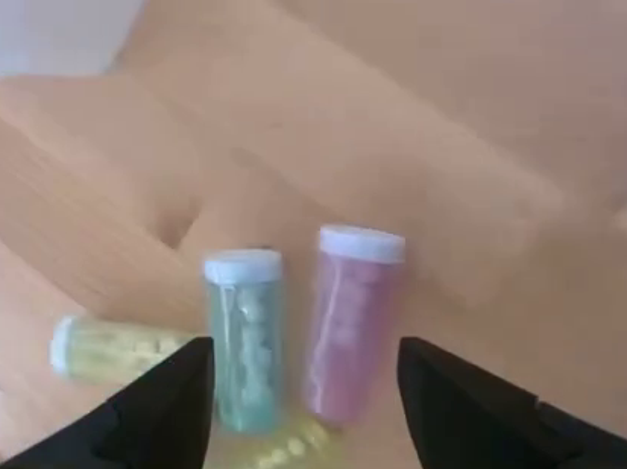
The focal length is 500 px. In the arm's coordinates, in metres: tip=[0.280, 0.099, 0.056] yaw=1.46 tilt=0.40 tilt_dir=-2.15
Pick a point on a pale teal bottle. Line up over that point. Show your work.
Pale teal bottle: pixel (243, 272)
Going straight down, the gripper lands at: (362, 305)
Gap right in the image ≈ -0.037 m
Gap up in the image ≈ 0.009 m
Image right, in the arm's axes = (cos(yaw), sin(yaw)) = (cos(1.46), sin(1.46)) = (0.111, 0.994)
Image up, in the arm's axes = (-sin(yaw), cos(yaw)) = (-0.994, 0.111)
Move = gap right · image right + gap up · image up = -0.037 · (0.111, 0.994) + 0.009 · (-0.994, 0.111) = (-0.013, -0.036) m
New position = tip + move = (0.280, 0.099) + (-0.013, -0.036) = (0.267, 0.063) m
Length of the move = √((-0.013)² + (-0.036)²) = 0.038 m
Lined up already (within 0.02 m)? 0.038 ≥ 0.02, so no
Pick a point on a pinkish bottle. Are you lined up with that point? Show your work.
Pinkish bottle: pixel (360, 252)
Going straight down, the gripper lands at: (362, 305)
Gap right in the image ≈ -0.001 m
Gap up in the image ≈ 0.017 m
Image right, in the arm's axes = (cos(yaw), sin(yaw)) = (cos(1.46), sin(1.46)) = (0.111, 0.994)
Image up, in the arm's axes = (-sin(yaw), cos(yaw)) = (-0.994, 0.111)
Move = gap right · image right + gap up · image up = -0.001 · (0.111, 0.994) + 0.017 · (-0.994, 0.111) = (-0.017, 0.001) m
New position = tip + move = (0.280, 0.099) + (-0.017, 0.001) = (0.263, 0.100) m
Length of the move = √((-0.017)² + 0.001²) = 0.017 m
Lined up (within 0.02 m)? 0.017 < 0.02, so yes
